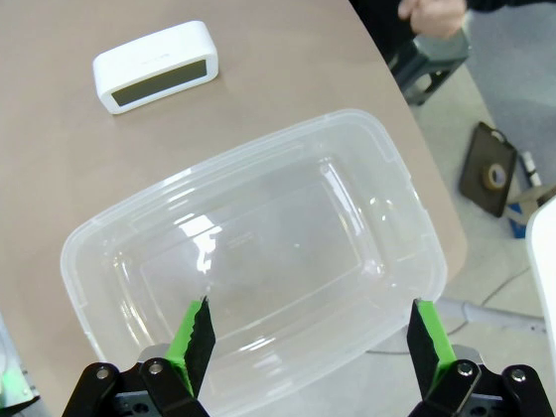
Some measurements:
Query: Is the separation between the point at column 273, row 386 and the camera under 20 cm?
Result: no
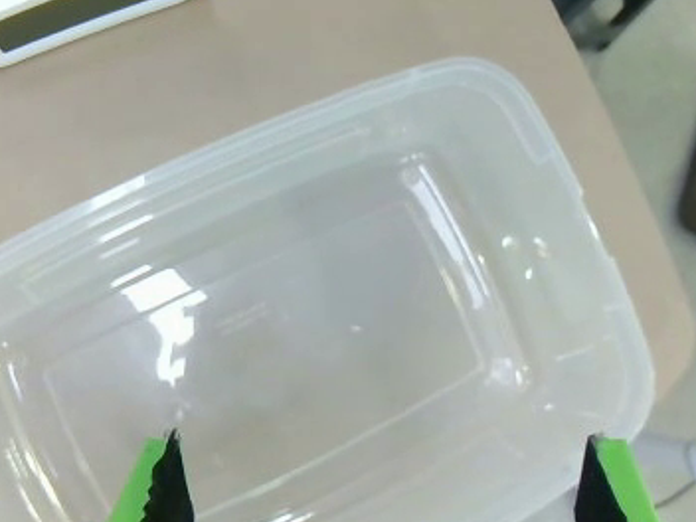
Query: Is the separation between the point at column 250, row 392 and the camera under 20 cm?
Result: no
